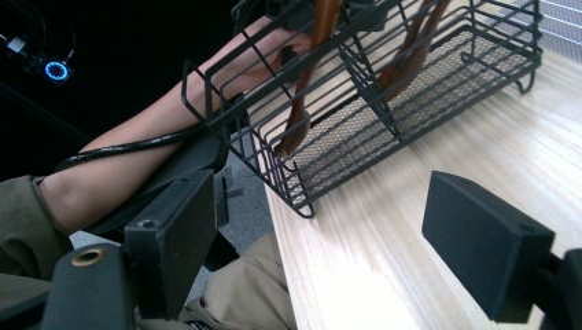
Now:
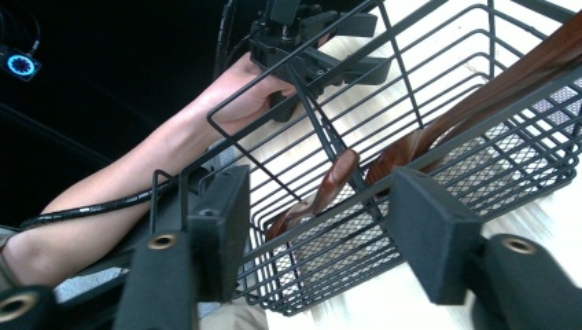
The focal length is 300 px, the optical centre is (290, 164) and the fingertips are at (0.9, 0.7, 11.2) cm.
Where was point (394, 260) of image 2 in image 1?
[392, 148]
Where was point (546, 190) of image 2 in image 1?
[514, 77]
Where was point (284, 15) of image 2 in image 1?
out of view
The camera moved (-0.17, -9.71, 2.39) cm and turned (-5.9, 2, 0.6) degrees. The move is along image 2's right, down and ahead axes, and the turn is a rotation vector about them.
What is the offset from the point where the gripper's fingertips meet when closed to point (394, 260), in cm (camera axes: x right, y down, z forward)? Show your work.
Match in image 1: (392, 148)
Lens distortion: small
Corrected for the turn = (392, 148) rotated by (5.9, -2, -0.6) degrees = (381, 116)
Shift in y = 116 - 260 = -144 px
Pixels from centre = 116 - 164 = -48 px
Depth = (focal length * move down - pixels from centre * move ahead) / shift = (300 * (-9.71) - (-48) * 2.39) / (-144) = (-2913 - (-114.72)) / (-144) = -2798.28 / (-144) = 19.4 cm
Right of the camera = (x - centre x) * depth / focal length = (394 - 290) * 19.4 / 300 = 6.7 cm
Down from the camera = (y - centre y) * depth / focal length = (260 - 164) * 19.4 / 300 = 6.2 cm
From the fingertips = (right, down, depth) - fingertips = (6.7, 6.2, 19.4) - (0.9, 0.7, 11.2) = (5.8, 5.5, 8.2) cm
If I closed now, would that point be between the fingertips? no
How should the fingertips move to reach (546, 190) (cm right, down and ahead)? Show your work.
Match in image 1: (514, 77)
Lens distortion: small
Corrected for the turn = (514, 77) rotated by (5.9, -2, -0.6) degrees = (505, 43)
Shift in y = 43 - 190 = -147 px
Pixels from centre = 43 - 164 = -121 px
Depth = (focal length * move down - pixels from centre * move ahead) / shift = (300 * (-9.71) - (-121) * 2.39) / (-147) = (-2913 - (-289.19)) / (-147) = -2623.81 / (-147) = 17.8 cm
Right of the camera: about 15.4 cm
Down from the camera: about 1.5 cm
From the fingertips = (right, down, depth) - fingertips = (15.4, 1.5, 17.8) - (0.9, 0.7, 11.2) = (14.5, 0.8, 6.6) cm
If I closed now, would that point be between the fingertips? no
